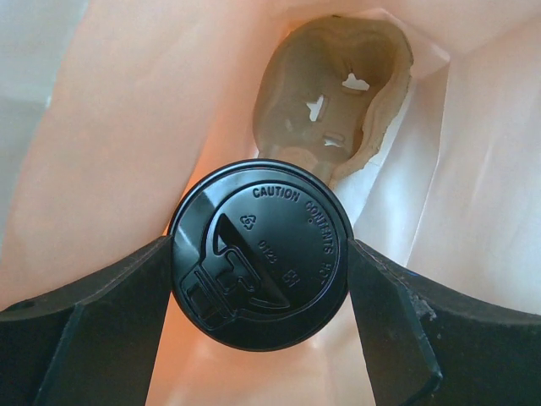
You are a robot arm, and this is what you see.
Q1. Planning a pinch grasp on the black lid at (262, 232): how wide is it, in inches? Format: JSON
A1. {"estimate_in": 2.9}

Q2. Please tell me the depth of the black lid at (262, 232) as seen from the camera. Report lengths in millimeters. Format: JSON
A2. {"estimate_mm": 141}

